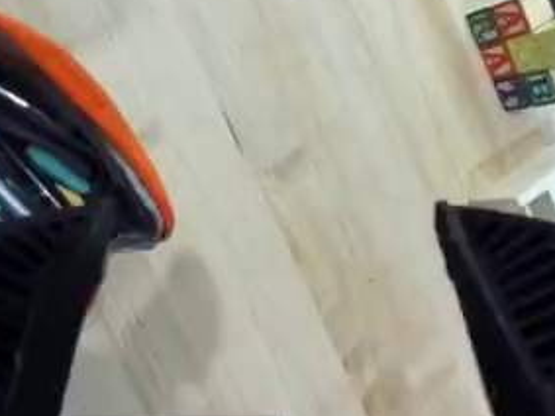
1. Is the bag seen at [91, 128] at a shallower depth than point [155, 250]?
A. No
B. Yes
B. Yes
